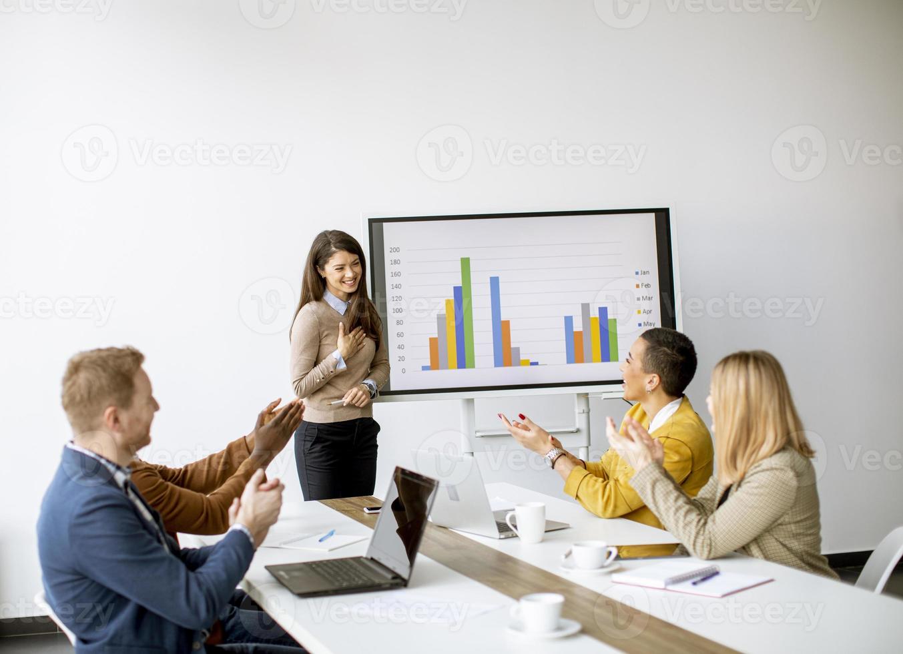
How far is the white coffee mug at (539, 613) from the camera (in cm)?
141.4
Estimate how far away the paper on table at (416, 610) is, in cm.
159.6
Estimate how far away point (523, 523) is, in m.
2.057
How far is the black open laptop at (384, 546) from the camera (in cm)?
181.7
